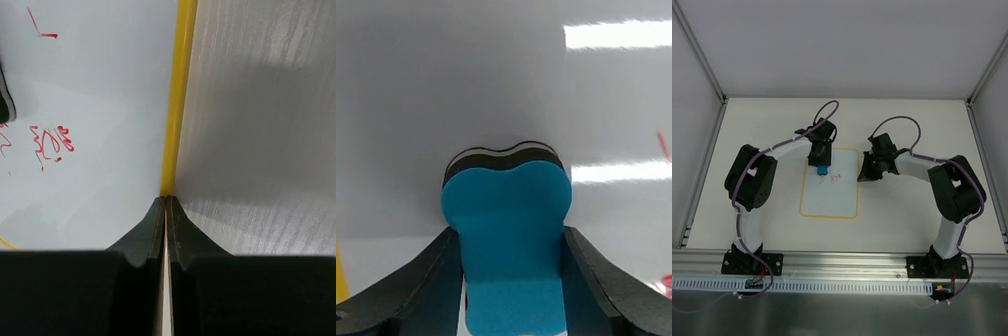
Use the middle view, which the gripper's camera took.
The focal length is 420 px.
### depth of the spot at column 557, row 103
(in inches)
Approximately 5 in.

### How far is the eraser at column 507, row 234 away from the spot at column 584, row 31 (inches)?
Approximately 3 in.

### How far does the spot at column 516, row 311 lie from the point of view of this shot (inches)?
Approximately 6 in.

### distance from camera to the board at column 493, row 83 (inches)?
Approximately 5 in.

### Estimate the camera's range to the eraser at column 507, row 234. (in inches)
Approximately 5 in.

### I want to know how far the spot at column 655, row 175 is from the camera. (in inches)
Approximately 6 in.

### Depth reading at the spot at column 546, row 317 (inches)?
Approximately 6 in.

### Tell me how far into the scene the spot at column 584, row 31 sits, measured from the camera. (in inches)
Approximately 5 in.

